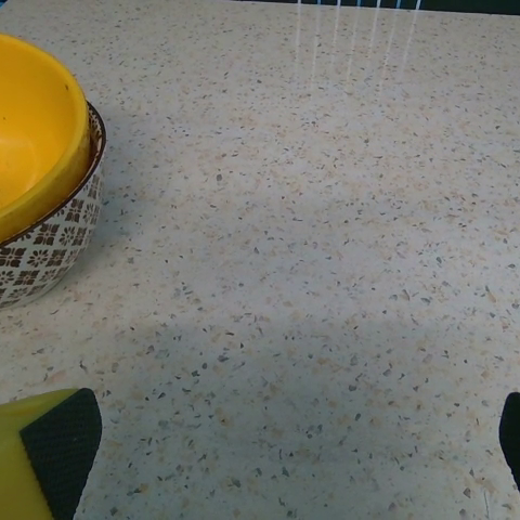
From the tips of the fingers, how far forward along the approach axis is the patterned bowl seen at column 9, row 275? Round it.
Looks like 5 cm.
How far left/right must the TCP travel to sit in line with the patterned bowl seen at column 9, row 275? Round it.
From here, 10 cm left.
